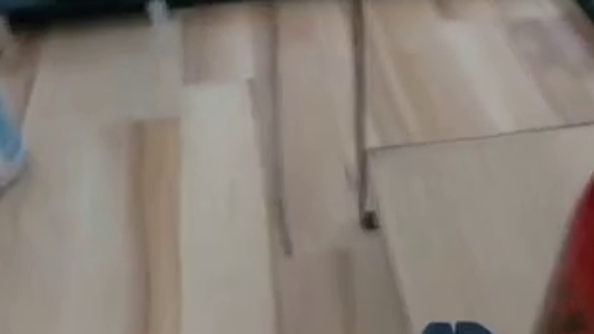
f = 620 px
Work out how far point (201, 109) is from the camera's viewpoint. I need it in centimeters. Number only.
40.1

Am I right that point (539, 245) is closer to the camera than point (151, 165), or not? Write 1 for yes and 0 for no.
1

Based on this photo, what's the distance between point (539, 245) and point (39, 178) in centimeters? Number only.
27.0

Relative to the camera, is point (107, 167) farther off than point (27, 71)? Write 1 for yes and 0 for no.
0

Between point (92, 111) and point (151, 165), what's the distance in centimeters? Number only.
6.7

If I drew a straight line from point (201, 109) to point (27, 71), how long would it be in centimeters? Number only.
12.7

What distance is point (92, 111) from the camera at in centimeters? Number only.
40.7

what depth is point (39, 178) at
I need it in centimeters. Number only.
36.6

